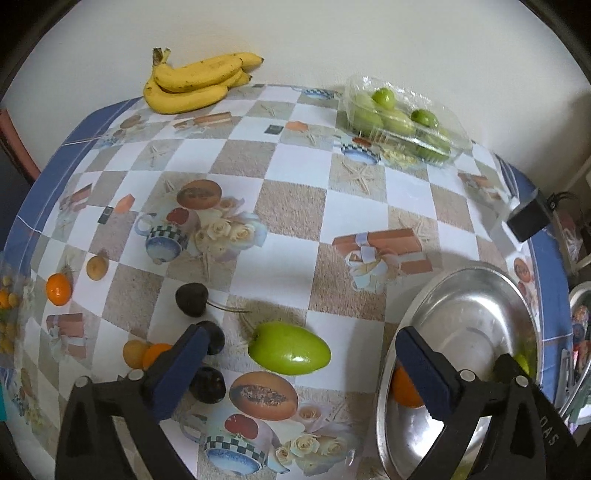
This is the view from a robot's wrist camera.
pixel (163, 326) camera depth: 6.5 in
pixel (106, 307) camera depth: 6.5 in
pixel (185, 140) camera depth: 9.9 in
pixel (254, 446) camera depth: 5.2 in
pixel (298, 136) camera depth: 10.3 in
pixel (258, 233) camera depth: 8.0 in
